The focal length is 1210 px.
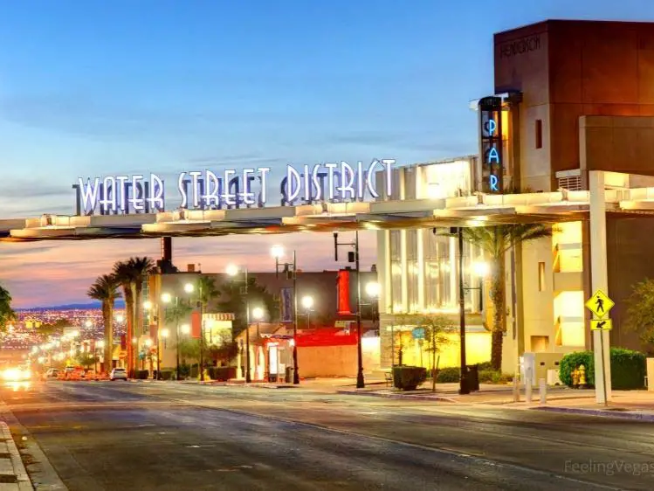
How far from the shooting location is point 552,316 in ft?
211

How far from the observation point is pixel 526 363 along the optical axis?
139ft

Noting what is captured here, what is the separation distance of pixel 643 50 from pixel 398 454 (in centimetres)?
4938

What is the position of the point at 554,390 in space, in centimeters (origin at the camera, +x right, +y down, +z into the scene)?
(938, 599, 5012)

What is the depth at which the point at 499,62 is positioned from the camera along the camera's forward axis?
6801 cm

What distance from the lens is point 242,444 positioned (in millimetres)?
25854

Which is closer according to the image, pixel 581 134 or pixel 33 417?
pixel 33 417

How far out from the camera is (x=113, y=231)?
48.3 m

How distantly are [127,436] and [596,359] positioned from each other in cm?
1822

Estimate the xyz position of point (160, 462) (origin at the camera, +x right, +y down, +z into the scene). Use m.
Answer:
(-3.04, 3.96, 22.01)

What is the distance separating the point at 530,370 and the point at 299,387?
91.1 feet

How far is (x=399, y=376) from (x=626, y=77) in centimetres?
2217

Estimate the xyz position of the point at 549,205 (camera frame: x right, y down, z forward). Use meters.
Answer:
(8.17, -1.46, 44.69)

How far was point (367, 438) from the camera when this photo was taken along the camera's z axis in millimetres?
26655

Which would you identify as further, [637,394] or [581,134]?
[581,134]

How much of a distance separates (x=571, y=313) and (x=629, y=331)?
7.25m

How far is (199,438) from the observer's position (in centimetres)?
2783

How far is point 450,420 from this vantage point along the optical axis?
3306 centimetres

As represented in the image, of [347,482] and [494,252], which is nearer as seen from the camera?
[347,482]

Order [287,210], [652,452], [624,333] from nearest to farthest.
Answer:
[652,452] → [287,210] → [624,333]

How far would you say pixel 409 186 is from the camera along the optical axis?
76466 mm

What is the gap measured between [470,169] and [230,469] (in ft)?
174

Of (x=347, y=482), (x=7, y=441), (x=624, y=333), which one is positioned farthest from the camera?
(x=624, y=333)
